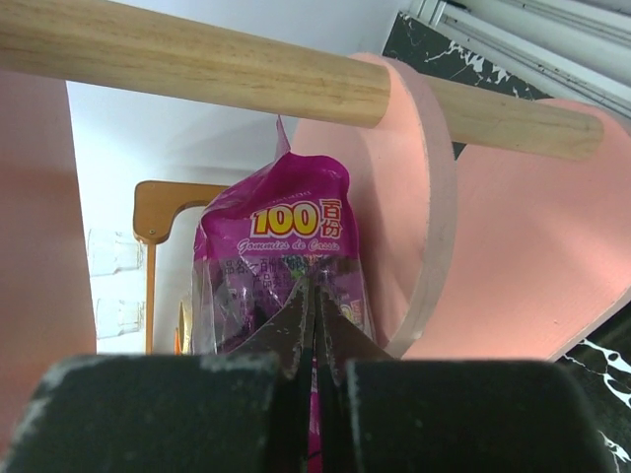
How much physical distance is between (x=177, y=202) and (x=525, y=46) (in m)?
0.41

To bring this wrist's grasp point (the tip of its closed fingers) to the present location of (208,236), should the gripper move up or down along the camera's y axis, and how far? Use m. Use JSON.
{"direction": "up", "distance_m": 0.021}

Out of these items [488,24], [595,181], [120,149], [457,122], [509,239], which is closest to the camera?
[457,122]

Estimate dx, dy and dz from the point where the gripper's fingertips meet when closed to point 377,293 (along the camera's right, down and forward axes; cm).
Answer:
(2.9, 0.6, 3.5)

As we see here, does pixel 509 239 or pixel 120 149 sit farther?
pixel 120 149

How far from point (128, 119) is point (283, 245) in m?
0.43

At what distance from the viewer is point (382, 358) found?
7.9 centimetres

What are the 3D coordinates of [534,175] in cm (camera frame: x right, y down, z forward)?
(16.1, -4.9, 28.6)

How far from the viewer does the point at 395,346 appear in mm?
177

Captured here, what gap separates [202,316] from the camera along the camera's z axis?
163mm

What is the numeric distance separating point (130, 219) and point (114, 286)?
0.11 metres

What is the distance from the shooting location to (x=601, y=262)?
24.7 cm

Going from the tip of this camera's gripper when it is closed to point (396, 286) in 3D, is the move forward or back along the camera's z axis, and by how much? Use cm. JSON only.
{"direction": "forward", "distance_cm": 2.2}

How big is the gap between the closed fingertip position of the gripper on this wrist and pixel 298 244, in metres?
0.02

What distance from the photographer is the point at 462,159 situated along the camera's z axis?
1.158ft

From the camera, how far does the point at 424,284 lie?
15.9 cm

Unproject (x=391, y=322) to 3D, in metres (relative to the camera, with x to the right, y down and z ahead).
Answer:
(0.032, 0.037, 0.173)

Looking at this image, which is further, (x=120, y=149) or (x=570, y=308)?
(x=120, y=149)

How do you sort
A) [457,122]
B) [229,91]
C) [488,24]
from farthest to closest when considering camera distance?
[488,24], [457,122], [229,91]

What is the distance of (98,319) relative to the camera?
22.34 inches

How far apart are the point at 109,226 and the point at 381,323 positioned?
53.1 cm

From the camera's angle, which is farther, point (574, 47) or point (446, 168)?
point (574, 47)

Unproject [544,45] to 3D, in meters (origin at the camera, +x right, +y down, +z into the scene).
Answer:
(0.204, -0.177, 0.346)

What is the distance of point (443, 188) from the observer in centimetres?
15.4

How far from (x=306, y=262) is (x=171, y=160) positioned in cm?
44.8

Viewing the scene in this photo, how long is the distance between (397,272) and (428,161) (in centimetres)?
4.9

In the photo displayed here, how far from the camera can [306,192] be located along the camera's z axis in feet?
0.57
